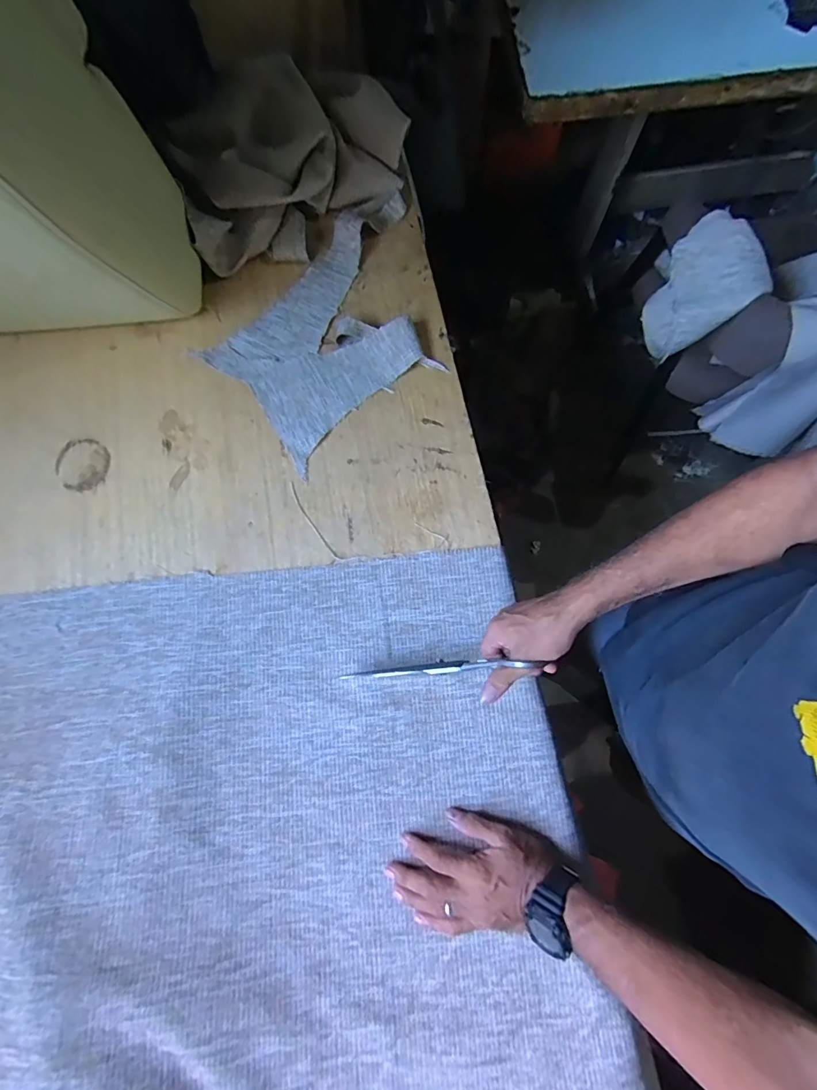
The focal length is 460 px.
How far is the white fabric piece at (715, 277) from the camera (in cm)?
86.3
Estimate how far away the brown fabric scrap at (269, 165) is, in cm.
68.9
